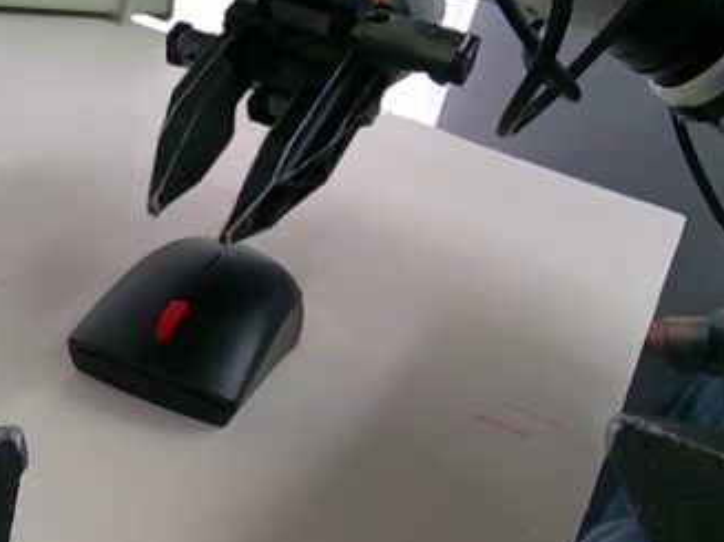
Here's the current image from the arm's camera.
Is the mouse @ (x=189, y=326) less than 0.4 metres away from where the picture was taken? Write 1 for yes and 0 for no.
1
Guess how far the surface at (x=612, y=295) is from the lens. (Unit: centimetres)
The depth of the surface at (x=612, y=295) is 51.1 centimetres.
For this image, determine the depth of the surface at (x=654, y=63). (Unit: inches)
Looking through the camera, the surface at (x=654, y=63) is about 14.0 inches away.
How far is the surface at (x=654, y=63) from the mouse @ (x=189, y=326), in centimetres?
In the real scene, the surface at (x=654, y=63) and the mouse @ (x=189, y=326) are separated by 20.8 centimetres, point to point.
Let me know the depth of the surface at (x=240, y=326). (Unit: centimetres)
The surface at (x=240, y=326) appears at a camera distance of 27.4 centimetres.
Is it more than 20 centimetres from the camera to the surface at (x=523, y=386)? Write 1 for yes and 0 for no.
1
